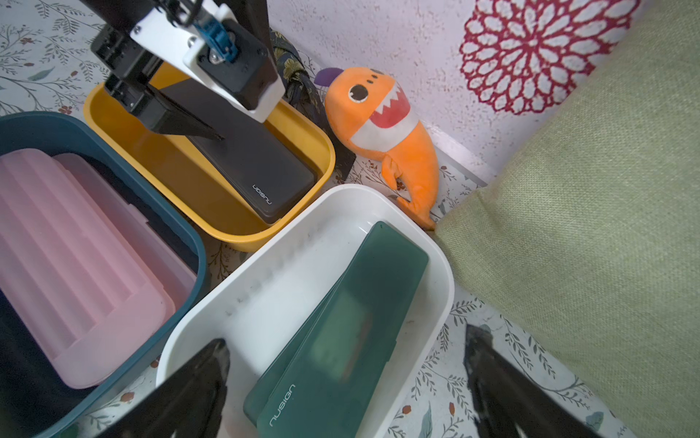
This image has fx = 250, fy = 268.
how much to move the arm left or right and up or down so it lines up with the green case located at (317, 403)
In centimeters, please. Left: 2.4 centimeters, down: 12.1 centimeters
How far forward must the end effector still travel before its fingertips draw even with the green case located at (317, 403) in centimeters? 4.7 centimeters
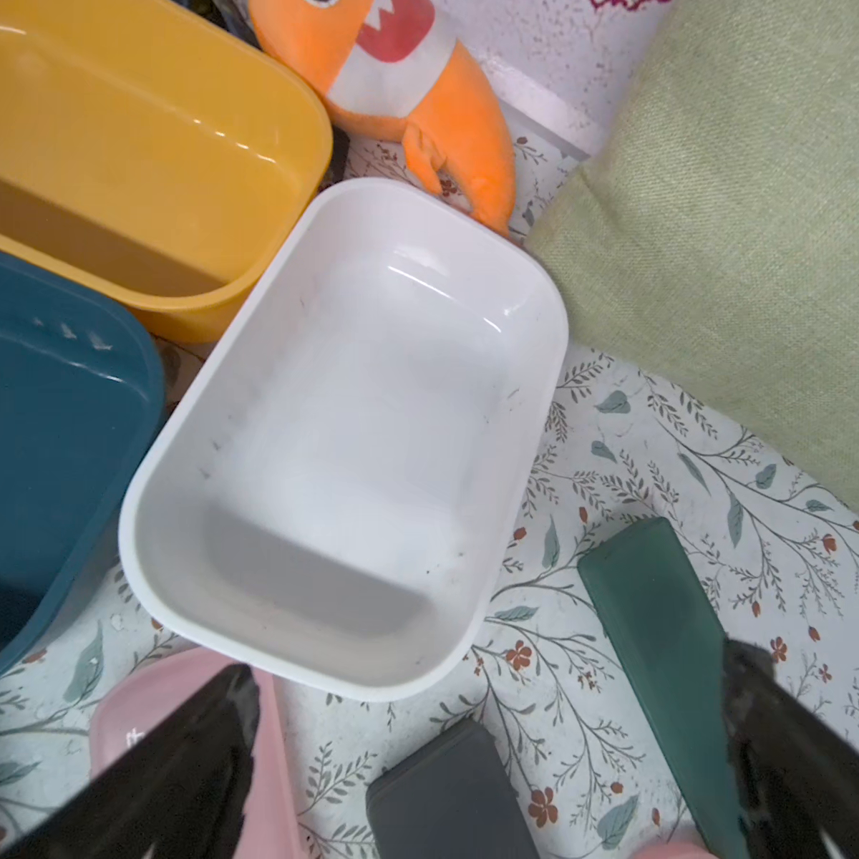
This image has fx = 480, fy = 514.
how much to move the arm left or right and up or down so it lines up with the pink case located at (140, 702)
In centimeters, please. Left: 16.0 centimeters, down: 11.6 centimeters
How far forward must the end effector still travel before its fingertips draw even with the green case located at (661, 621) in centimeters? 16.4 centimeters
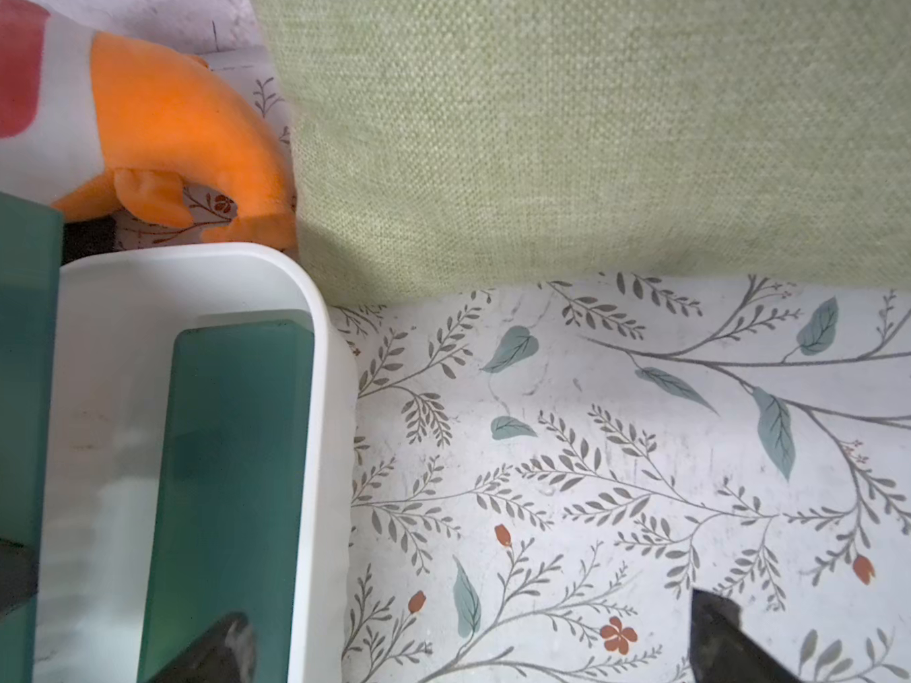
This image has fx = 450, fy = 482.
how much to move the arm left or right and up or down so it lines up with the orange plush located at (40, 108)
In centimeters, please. Left: 21.8 centimeters, up: 10.2 centimeters
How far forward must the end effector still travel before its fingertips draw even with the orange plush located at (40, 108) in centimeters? 19.4 centimeters
